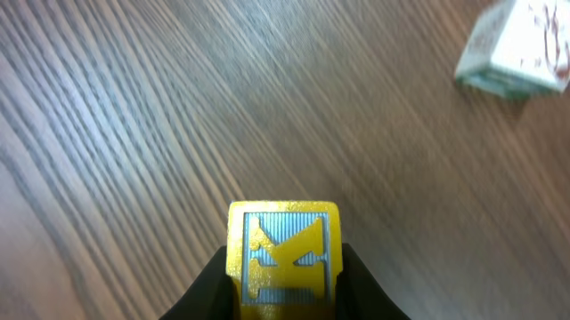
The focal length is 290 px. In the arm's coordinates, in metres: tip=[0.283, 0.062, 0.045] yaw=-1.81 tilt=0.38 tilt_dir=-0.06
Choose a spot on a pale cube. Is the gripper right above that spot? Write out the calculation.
Pale cube: at (517, 49)
Going straight down, the gripper lands at: (282, 262)
Offset right in the picture ≈ 0.086 m
Offset up in the picture ≈ 0.075 m
Picture right, in the arm's axes = (cos(yaw), sin(yaw)) = (cos(-1.81), sin(-1.81)) = (-0.237, -0.972)
Picture up, in the arm's axes = (-sin(yaw), cos(yaw)) = (0.972, -0.237)
Move = offset right × picture right + offset up × picture up = 0.086 × (-0.237, -0.972) + 0.075 × (0.972, -0.237) = (0.053, -0.101) m
Goal = tip + move = (0.283, 0.062) + (0.053, -0.101) = (0.336, -0.039) m
Distance to move = √(0.053² + (-0.101)²) = 0.114 m
Lined up (within 0.02 m)? 0.114 ≥ 0.02, so no
